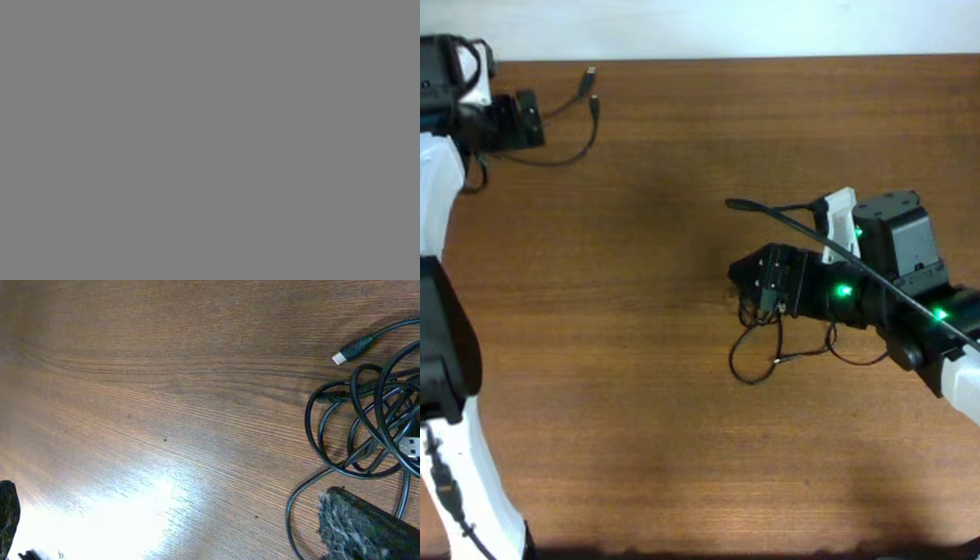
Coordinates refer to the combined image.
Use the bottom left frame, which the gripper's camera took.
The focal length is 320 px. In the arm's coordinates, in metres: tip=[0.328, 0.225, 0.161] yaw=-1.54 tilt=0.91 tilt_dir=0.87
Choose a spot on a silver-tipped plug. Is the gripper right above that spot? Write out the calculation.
Silver-tipped plug: pixel (343, 356)
Going straight down, the gripper lands at: (342, 459)
Gap right in the picture ≈ 0.005 m
Gap up in the picture ≈ 0.071 m
Picture right, in the arm's axes = (cos(yaw), sin(yaw)) = (cos(-1.54), sin(-1.54)) = (0.031, -1.000)
Picture up, in the arm's axes = (-sin(yaw), cos(yaw)) = (1.000, 0.031)
Move = gap right · picture right + gap up · picture up = 0.005 · (0.031, -1.000) + 0.071 · (1.000, 0.031) = (0.071, -0.003) m
New position = tip + move = (0.328, 0.225) + (0.071, -0.003) = (0.399, 0.222) m
Length of the move = √(0.071² + (-0.003)²) = 0.071 m
Lined up (within 0.02 m)? 0.071 ≥ 0.02, so no
